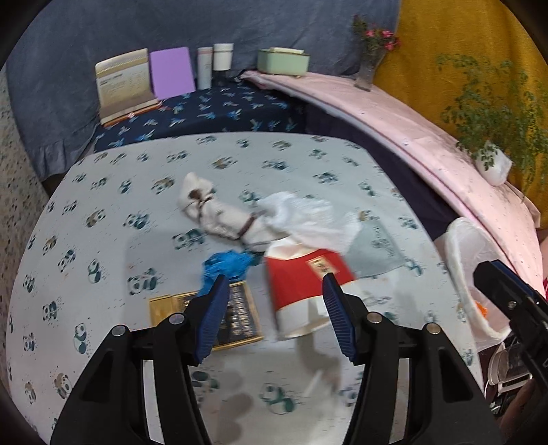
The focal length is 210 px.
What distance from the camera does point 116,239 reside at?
0.656ft

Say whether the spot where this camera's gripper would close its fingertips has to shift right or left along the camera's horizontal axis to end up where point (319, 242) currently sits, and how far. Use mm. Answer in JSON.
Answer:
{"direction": "right", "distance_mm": 40}

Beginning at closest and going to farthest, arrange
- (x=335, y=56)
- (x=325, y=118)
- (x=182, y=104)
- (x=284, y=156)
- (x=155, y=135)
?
(x=284, y=156) < (x=155, y=135) < (x=182, y=104) < (x=325, y=118) < (x=335, y=56)

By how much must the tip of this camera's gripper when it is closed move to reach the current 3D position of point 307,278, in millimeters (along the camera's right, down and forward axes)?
(26, 10, 35)

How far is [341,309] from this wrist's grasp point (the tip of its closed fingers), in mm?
55

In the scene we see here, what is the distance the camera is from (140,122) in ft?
1.54

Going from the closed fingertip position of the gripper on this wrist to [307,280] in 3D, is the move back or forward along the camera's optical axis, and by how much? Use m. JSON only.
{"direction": "forward", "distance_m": 0.032}

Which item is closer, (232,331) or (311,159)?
(232,331)

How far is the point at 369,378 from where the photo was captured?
0.145 ft

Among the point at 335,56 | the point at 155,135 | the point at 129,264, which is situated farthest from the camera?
the point at 335,56

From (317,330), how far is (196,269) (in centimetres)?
12.9

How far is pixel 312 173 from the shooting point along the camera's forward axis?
0.32 metres

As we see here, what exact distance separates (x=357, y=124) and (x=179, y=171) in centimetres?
43.0

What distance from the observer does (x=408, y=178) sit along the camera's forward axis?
499mm

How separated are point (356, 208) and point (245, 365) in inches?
9.29

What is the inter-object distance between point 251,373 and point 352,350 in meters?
0.12

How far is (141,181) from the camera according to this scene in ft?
0.89

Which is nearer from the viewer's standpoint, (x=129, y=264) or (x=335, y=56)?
(x=129, y=264)

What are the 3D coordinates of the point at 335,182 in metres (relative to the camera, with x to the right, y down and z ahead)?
(0.093, -0.061, 0.311)

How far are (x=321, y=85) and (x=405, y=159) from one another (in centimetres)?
50.7

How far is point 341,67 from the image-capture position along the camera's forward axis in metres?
0.92

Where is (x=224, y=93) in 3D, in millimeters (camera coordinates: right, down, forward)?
(-188, -484, 671)

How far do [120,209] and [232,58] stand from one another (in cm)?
82.2

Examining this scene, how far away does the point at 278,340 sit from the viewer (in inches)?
6.31

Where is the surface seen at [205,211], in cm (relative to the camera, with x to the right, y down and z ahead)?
(-7.0, -1.1, 20.5)

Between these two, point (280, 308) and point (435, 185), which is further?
point (435, 185)

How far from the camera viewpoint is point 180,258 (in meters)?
0.20
